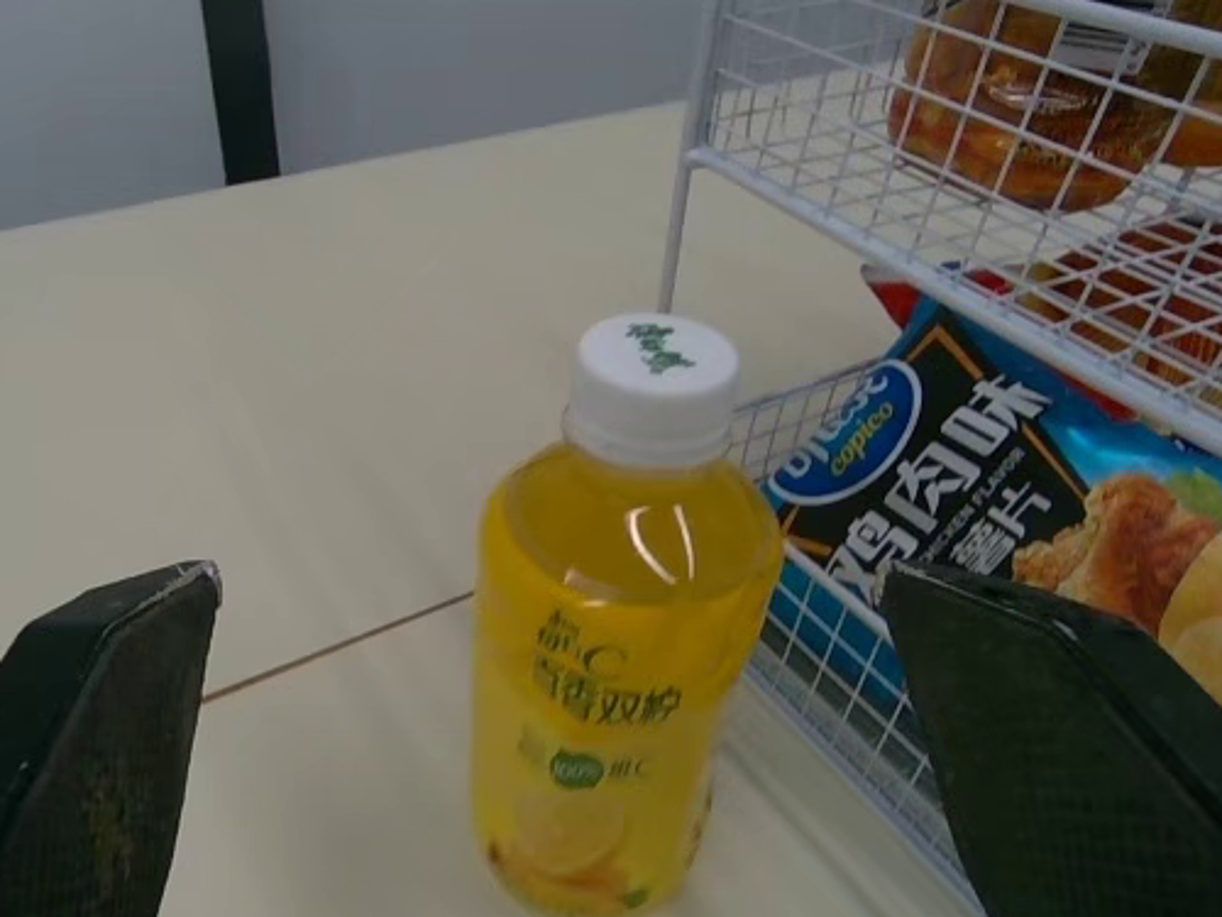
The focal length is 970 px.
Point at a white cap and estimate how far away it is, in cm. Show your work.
Location: (653, 390)
Opposite edges: (576, 382), (734, 400)
Apparent span = √((734 − 576)² + (400 − 382)²) = 159 px
Actual span ≈ 2.8 cm
Distance from the camera = focal length × actual span / apparent span = 970 × 2.8 / 159 = 17.1 cm
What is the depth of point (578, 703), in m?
0.189
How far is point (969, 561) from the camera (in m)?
0.246
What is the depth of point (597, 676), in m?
0.183
